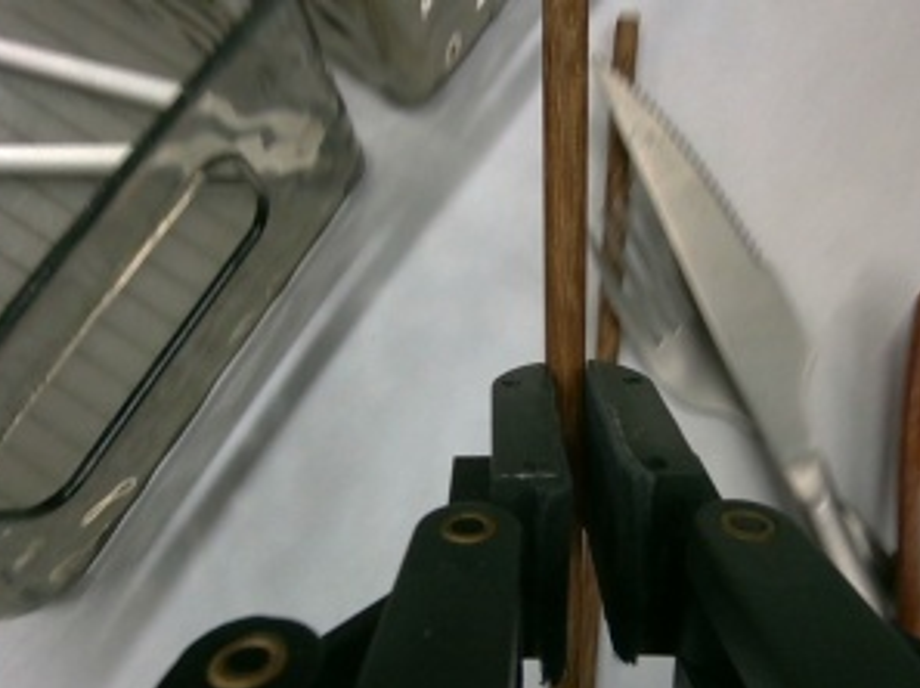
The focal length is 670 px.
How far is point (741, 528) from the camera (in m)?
0.07
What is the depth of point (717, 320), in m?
0.17
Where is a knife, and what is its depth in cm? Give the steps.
Location: (735, 289)
Edges: (718, 352), (793, 315)
Apparent size = √((793 - 718)² + (352 - 315)²) = 84 px
Actual size ≈ 2.1 cm
Depth = focal length · actual size / apparent size = 670 · 2.1 / 84 = 16.8 cm
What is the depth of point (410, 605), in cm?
5.9
